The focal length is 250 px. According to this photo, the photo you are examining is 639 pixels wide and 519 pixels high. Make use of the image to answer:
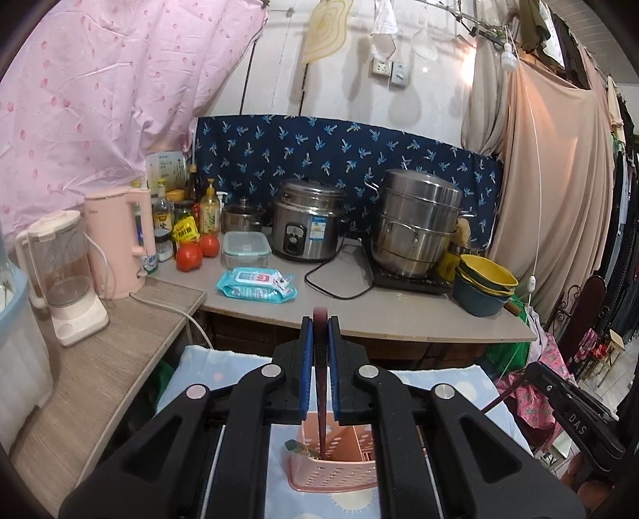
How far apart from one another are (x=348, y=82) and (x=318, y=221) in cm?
72.2

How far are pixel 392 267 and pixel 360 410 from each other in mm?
736

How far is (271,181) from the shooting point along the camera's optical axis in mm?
1022

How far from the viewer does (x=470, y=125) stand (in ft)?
3.00

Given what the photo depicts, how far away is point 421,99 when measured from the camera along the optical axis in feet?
3.04

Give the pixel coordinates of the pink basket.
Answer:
[336,475]

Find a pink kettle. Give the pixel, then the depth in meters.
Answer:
[120,244], 0.404 meters

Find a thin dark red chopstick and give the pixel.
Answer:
(320, 403)

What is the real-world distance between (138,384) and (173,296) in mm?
256

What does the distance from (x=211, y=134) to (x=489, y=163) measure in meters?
1.29

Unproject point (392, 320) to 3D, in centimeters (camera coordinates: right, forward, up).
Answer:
(19.0, 61.1, -16.1)

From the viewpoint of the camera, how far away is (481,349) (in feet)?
2.40

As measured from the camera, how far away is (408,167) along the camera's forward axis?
3.115 feet

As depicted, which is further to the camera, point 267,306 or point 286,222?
point 286,222

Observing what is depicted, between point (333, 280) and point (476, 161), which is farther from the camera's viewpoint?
point (476, 161)

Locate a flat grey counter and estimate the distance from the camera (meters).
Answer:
[399, 315], 0.632 meters

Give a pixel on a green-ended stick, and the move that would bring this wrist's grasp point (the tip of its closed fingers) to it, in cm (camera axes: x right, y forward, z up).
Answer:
(298,446), offset (-1.4, -0.3, -8.9)

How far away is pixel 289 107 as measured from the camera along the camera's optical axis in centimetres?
96.7

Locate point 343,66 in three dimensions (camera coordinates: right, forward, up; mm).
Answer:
(109, 879, 896)

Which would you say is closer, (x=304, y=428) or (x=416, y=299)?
(x=304, y=428)

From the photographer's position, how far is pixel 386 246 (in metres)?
0.76

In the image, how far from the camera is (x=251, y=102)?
0.96 metres
